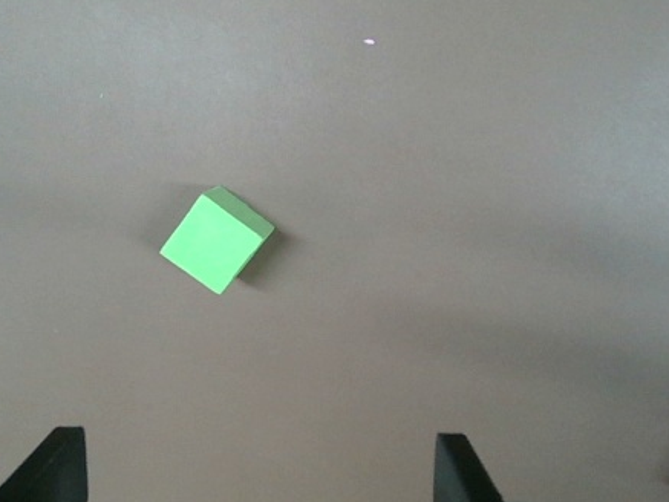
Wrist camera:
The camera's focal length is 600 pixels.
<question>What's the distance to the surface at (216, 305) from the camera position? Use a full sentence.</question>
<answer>The estimated depth of the surface at (216, 305) from the camera is 53.1 cm.</answer>
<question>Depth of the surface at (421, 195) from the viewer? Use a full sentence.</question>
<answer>The z-distance from the camera to the surface at (421, 195) is 50.1 cm.</answer>
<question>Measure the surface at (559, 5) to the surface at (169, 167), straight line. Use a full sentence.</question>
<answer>Measured in 3D, the distance from the surface at (559, 5) to the surface at (169, 167) is 34.4 cm.</answer>
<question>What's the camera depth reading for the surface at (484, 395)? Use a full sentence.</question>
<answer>Looking through the camera, the surface at (484, 395) is about 53.1 cm away.</answer>
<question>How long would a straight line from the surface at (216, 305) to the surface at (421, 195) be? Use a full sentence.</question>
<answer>The surface at (216, 305) and the surface at (421, 195) are 20.5 cm apart.</answer>
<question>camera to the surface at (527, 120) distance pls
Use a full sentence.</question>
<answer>Looking through the camera, the surface at (527, 120) is about 48.5 cm away.</answer>
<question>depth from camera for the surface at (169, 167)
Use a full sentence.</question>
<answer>The estimated depth of the surface at (169, 167) from the camera is 50.9 cm.</answer>
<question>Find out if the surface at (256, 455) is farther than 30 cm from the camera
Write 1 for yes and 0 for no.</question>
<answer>1</answer>
